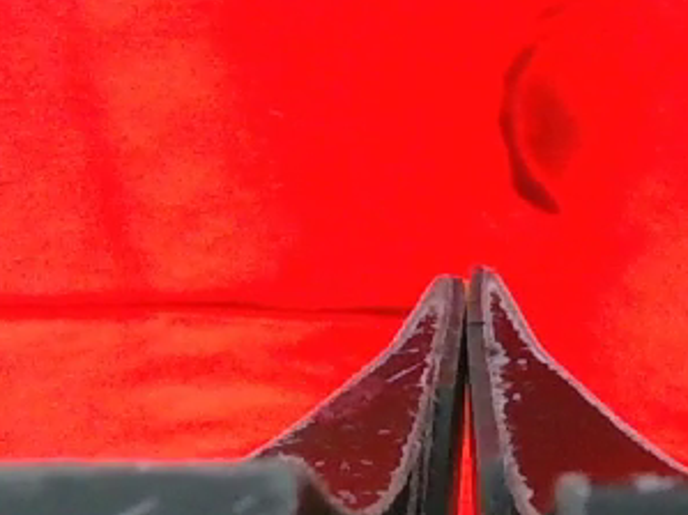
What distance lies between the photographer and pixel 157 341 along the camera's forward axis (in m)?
0.300

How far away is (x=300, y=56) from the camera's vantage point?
0.242m

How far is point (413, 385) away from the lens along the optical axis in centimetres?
9.7

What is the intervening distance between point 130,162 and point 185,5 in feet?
0.171

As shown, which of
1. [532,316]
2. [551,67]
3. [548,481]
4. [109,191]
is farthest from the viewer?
[109,191]

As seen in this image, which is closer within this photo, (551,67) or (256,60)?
(551,67)

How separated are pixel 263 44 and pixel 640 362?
0.439 ft

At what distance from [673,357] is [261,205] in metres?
0.123

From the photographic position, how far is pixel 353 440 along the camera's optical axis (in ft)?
0.275

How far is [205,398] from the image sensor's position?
300 mm

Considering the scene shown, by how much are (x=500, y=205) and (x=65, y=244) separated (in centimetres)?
14.1

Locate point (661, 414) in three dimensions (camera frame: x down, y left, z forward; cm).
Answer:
(4.4, -8.8, 24.4)

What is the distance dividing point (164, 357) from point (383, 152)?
0.345 ft

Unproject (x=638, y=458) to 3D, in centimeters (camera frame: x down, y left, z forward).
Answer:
(1.7, -2.5, 7.6)

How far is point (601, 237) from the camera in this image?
23.0 centimetres

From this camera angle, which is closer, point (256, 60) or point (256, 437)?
point (256, 60)

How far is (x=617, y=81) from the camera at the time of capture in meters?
0.212

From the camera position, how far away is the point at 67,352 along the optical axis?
1.037ft

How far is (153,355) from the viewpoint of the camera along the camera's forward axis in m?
0.303

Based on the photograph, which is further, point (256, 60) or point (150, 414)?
point (150, 414)

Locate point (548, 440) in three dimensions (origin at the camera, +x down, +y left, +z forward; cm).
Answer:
(1.6, -1.8, 8.1)

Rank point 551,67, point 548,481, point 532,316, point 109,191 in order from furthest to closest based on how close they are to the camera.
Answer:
point 109,191
point 532,316
point 551,67
point 548,481

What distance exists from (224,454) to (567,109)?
16.2cm
